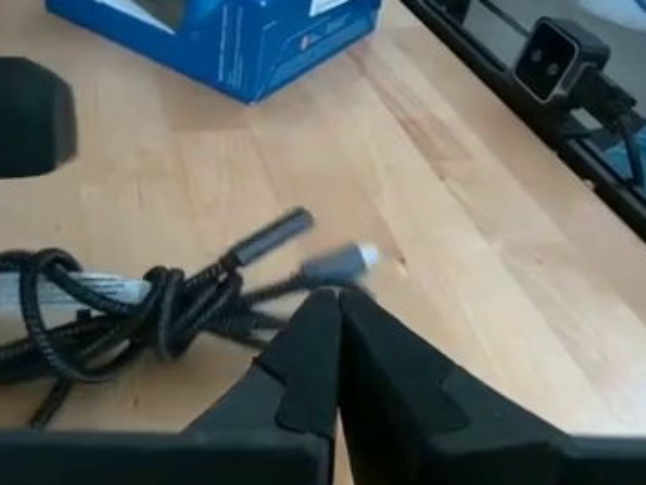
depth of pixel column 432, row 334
approx. 25.6 centimetres
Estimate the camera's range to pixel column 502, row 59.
approx. 45.6 centimetres
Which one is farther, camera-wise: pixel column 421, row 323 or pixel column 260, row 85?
pixel column 260, row 85
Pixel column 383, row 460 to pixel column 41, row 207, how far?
approx. 23.8 centimetres
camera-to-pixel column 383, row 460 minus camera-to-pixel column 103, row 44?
approx. -31.0 centimetres
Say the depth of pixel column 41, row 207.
approx. 26.4 centimetres
